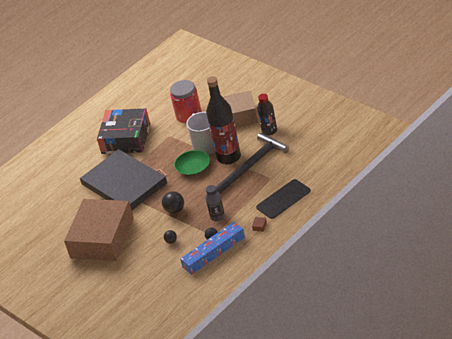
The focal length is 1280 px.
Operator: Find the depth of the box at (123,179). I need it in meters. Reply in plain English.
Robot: The range from the camera to the box at (123,179) is 3.90 metres.
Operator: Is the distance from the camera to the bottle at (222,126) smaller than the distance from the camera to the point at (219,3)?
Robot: Yes.
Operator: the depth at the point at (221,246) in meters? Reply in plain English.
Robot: The camera sees the point at (221,246) at a depth of 3.62 metres.
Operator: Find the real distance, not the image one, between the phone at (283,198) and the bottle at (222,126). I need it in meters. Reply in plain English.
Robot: Measured point to point, the phone at (283,198) and the bottle at (222,126) are 0.29 metres apart.
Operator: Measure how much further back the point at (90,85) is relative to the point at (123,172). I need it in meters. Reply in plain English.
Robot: Measured from the camera, the point at (90,85) sits behind the point at (123,172) by 1.93 metres.
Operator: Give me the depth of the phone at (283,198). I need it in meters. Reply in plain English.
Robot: The depth of the phone at (283,198) is 3.75 metres.
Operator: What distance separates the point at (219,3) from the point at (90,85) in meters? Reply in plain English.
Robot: Measured in 3D, the distance from the point at (219,3) to the point at (90,85) is 0.78 metres.
